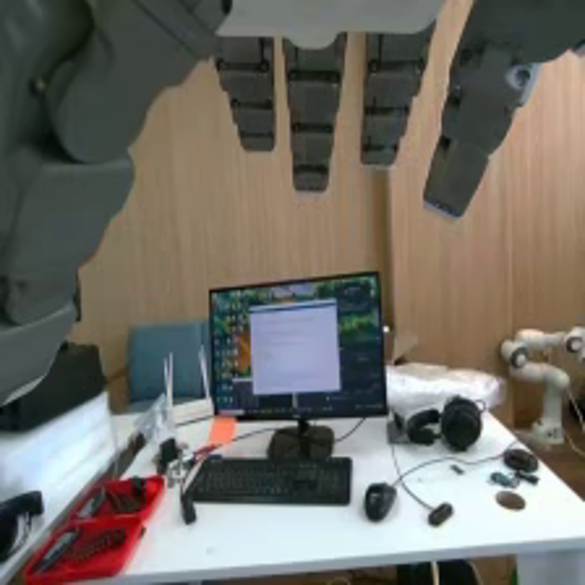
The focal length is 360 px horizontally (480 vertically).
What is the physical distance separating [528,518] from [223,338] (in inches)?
34.33

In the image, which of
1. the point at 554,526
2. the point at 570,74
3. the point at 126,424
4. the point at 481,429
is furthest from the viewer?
the point at 570,74

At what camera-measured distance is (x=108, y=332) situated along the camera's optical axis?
2855 millimetres

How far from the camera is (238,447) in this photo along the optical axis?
1.16 m

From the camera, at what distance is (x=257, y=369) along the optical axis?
1.13m

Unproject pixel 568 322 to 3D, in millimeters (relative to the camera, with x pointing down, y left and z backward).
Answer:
(179, -2059, -2687)

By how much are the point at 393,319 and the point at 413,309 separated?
6.26 inches

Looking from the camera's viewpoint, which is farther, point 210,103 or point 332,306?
point 210,103

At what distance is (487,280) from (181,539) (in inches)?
97.82

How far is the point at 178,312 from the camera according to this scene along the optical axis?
2838 millimetres

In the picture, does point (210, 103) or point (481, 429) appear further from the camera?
point (210, 103)

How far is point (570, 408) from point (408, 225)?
1.74 metres

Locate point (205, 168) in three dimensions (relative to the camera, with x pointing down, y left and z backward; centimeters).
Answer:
(-72.0, 70.9, -277.9)

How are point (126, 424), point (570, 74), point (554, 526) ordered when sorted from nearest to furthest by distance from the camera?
point (554, 526), point (126, 424), point (570, 74)

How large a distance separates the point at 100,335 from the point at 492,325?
302.4 centimetres

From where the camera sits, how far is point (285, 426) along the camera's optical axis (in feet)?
4.02

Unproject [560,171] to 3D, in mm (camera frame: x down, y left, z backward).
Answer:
(-674, -1963, -2638)

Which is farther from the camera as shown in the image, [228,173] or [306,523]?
[228,173]

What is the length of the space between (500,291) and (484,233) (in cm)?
34.1

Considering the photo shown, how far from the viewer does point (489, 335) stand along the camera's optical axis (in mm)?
2621

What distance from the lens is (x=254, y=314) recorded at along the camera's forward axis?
1.14m

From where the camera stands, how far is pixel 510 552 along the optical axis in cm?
71.9

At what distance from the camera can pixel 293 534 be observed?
80.0 centimetres
